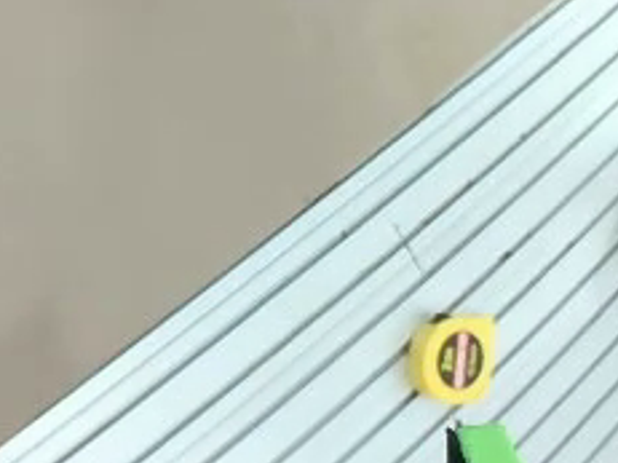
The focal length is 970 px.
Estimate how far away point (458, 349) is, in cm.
62.3
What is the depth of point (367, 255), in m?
0.625
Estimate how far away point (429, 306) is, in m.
0.641
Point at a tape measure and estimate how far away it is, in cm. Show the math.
Position in the image: (450, 351)
Endpoints: (452, 317), (452, 405)
Size in the image = 405 - 317 = 88 px
True size ≈ 5.9 cm
Depth = focal length · true size / size in the image = 970 · 5.9 / 88 = 65.0 cm
